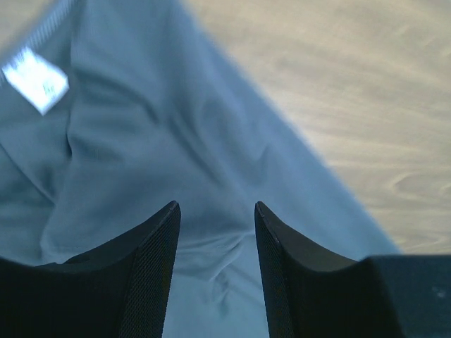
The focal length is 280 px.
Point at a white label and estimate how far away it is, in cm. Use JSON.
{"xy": [41, 82], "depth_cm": 17.4}
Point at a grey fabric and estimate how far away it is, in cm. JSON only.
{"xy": [158, 123], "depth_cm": 20.9}
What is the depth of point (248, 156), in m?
0.244
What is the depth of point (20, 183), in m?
0.175
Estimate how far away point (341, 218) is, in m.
0.299
